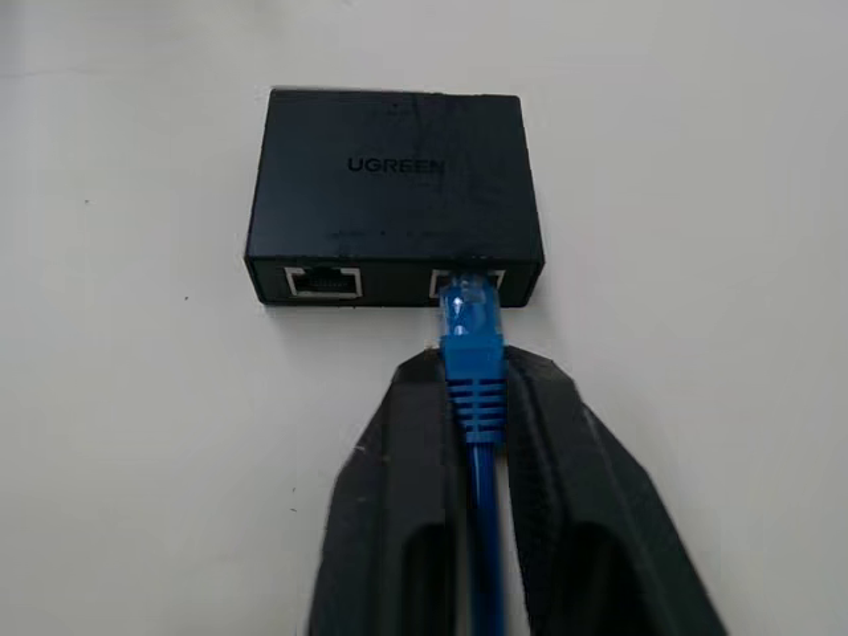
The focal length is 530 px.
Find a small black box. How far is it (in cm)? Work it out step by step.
Pixel: (394, 184)
Edges: (253, 196), (536, 200)
Span in the image = √((536 - 253)² + (200 - 196)²) = 283 px
Physical span ≈ 5.8 cm
Depth = focal length · physical span / span in the image = 530 · 5.8 / 283 = 10.9 cm
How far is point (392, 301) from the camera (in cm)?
11.3
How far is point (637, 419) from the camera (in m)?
0.105
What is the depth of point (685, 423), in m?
0.106
